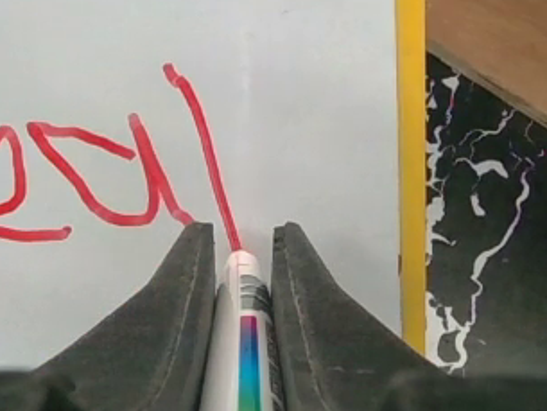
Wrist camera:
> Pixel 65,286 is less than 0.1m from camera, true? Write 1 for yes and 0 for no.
0
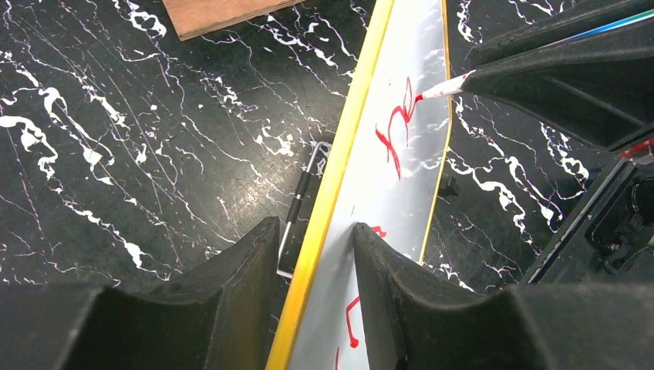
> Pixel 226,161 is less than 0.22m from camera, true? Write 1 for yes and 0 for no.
0
